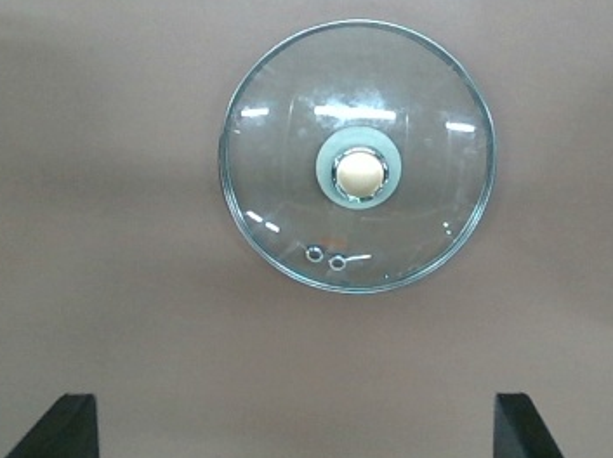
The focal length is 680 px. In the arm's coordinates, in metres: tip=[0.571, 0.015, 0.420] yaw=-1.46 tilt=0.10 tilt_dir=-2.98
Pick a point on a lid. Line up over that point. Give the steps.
Lid: pixel (356, 143)
Where the gripper would land: (325, 140)
Gap right in the picture ≈ 0.026 m
Gap up in the picture ≈ -0.002 m
Picture right, in the arm's axes = (cos(yaw), sin(yaw)) = (cos(-1.46), sin(-1.46)) = (0.111, -0.994)
Picture up, in the arm's axes = (-sin(yaw), cos(yaw)) = (0.994, 0.111)
Move = gap right × picture right + gap up × picture up = 0.026 × (0.111, -0.994) + (-0.002) × (0.994, 0.111) = (0.001, -0.026) m
Target = tip + move = (0.571, 0.015) + (0.001, -0.026) = (0.572, -0.011) m
Length of the move = √(0.001² + (-0.026)²) = 0.026 m
Already lined up (within 0.02 m)? 0.026 ≥ 0.02, so no
